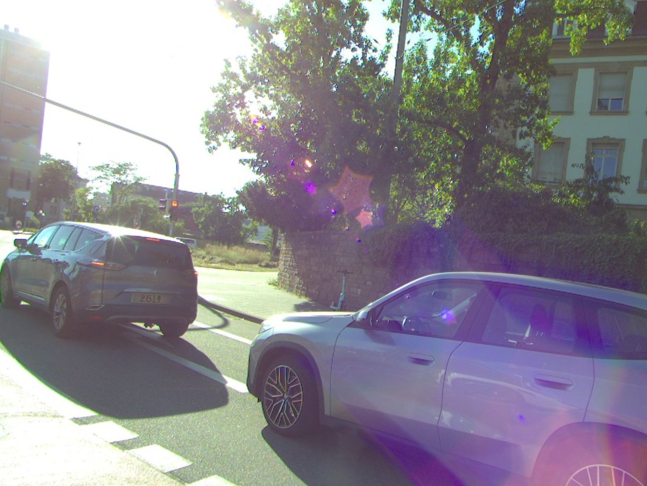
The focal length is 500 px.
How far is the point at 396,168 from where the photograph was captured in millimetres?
16301

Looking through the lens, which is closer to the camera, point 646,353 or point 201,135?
point 646,353

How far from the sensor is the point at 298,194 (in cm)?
1932

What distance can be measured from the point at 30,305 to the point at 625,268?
34.1 feet

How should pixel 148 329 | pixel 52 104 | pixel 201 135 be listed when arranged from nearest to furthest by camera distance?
pixel 148 329
pixel 201 135
pixel 52 104

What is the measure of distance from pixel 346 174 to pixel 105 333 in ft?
33.8

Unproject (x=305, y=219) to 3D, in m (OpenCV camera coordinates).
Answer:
(-0.67, -0.91, 20.49)

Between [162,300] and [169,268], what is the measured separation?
1.50ft

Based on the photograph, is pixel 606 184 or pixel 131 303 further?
pixel 606 184

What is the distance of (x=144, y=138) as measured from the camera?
2014cm

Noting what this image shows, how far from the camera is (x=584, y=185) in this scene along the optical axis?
12085 mm

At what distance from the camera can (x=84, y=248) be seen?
7600mm

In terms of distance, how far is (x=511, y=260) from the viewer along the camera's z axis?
1040cm

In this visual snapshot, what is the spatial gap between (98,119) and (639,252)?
17629mm

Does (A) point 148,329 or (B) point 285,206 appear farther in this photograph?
(B) point 285,206

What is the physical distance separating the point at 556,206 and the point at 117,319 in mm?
9245

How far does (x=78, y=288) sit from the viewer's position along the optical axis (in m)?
7.28

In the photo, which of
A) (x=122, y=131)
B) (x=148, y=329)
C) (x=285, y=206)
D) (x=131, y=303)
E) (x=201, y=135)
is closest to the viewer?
(x=131, y=303)

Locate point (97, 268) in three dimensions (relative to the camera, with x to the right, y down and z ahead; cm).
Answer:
(-312, 36, 735)

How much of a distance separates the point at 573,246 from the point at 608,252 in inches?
26.9

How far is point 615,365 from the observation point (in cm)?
270

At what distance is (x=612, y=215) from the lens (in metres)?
10.3

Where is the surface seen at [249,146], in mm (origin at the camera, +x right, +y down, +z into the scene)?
(-2736, -3524, 19646)
